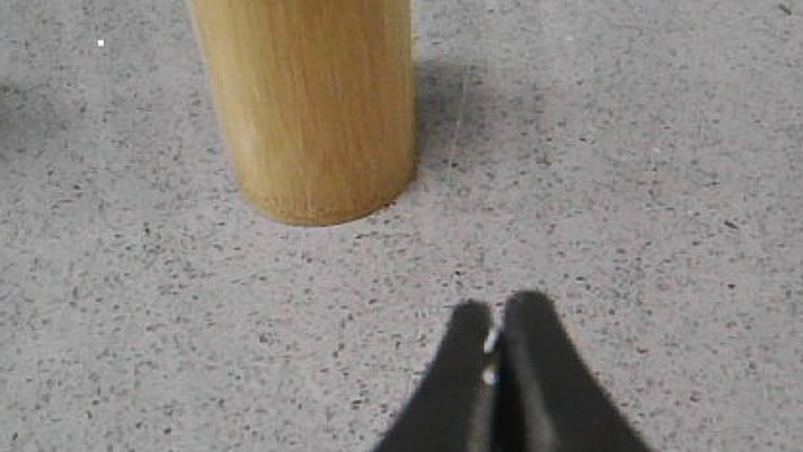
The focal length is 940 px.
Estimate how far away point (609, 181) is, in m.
0.415
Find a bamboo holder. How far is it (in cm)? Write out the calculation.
Location: (289, 31)
Endpoints: (200, 45), (411, 32)
Size in the image = sqrt((411 - 200)^2 + (45 - 32)^2) = 211 px
True size ≈ 7.7 cm
Distance from the camera = focal length * true size / size in the image = 940 * 7.7 / 211 = 34.3 cm
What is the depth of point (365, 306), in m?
0.358
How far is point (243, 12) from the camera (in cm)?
32.1
